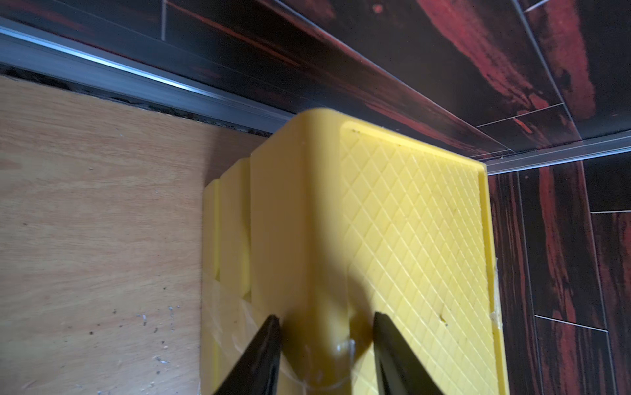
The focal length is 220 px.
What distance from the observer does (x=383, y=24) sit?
0.578 ft

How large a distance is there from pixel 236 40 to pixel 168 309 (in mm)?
253

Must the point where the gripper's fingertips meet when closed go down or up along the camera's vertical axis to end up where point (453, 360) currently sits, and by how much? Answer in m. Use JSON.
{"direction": "down", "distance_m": 0.041}

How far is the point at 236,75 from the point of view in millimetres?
246

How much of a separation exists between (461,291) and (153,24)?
0.988 feet

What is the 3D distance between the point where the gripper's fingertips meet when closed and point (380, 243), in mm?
42

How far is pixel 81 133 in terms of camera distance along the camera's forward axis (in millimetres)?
200

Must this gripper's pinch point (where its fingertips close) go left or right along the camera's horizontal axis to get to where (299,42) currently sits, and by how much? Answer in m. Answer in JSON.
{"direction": "left", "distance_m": 0.021}

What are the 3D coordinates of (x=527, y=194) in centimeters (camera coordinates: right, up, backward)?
(51.8, 1.4, -56.0)

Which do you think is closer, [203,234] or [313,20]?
[313,20]

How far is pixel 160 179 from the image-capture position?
9.15 inches

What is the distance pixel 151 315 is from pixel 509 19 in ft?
1.299

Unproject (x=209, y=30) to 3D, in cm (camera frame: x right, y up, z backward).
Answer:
(-9.5, 13.2, -18.5)

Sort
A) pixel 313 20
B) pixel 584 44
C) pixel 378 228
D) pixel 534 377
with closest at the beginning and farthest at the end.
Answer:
pixel 378 228
pixel 313 20
pixel 584 44
pixel 534 377

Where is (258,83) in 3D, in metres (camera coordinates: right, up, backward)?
(-0.078, 0.130, -0.264)

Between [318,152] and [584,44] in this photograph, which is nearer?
[318,152]

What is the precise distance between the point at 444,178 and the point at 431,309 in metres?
0.077

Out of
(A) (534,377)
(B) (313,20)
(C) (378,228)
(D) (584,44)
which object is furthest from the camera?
(A) (534,377)

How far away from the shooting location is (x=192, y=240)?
9.65 inches

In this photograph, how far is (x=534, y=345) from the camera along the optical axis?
21.55 inches

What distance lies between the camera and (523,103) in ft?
0.978

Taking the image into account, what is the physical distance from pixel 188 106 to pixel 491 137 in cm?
52.5

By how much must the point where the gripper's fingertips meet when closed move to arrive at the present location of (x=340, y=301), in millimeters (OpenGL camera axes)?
(6, 17, 16)

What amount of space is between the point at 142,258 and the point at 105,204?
57 millimetres

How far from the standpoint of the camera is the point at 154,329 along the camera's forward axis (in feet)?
0.718

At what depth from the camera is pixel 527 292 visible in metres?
0.557
